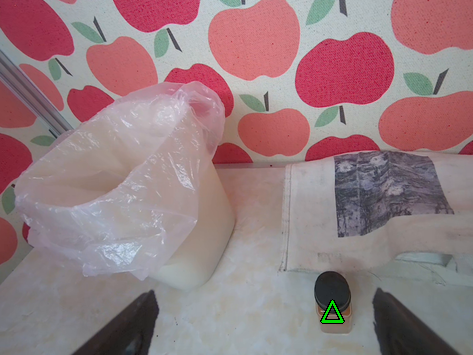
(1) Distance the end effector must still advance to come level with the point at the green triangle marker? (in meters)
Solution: 0.113
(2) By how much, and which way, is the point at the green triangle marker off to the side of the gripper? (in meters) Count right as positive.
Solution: 0.080
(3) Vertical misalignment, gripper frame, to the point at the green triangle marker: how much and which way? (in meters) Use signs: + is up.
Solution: -0.166
